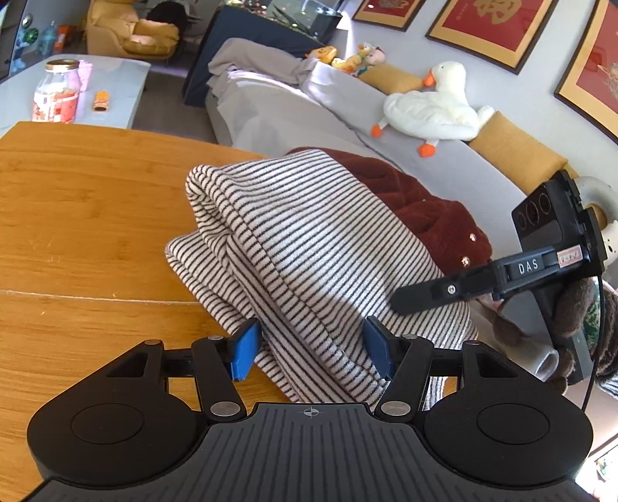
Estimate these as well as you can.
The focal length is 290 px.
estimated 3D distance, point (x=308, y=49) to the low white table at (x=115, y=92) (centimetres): 186.9
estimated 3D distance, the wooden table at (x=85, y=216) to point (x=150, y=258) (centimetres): 7.1
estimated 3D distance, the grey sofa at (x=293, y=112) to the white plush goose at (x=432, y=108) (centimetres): 60.7
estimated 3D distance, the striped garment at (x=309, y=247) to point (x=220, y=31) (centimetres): 228.1
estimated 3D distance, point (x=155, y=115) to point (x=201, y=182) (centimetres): 191.1
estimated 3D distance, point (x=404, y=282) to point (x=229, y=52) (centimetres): 210.4
